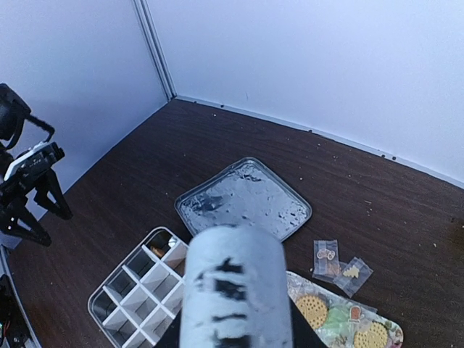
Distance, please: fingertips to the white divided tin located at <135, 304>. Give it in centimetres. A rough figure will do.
Around 28 cm, I'd say.
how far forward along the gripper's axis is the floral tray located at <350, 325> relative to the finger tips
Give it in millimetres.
90 mm along the approach axis.
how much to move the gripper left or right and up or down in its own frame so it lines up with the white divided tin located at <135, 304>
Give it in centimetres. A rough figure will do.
Go 14 cm to the left and 20 cm down.
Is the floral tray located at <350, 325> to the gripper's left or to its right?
Right, as far as I can tell.
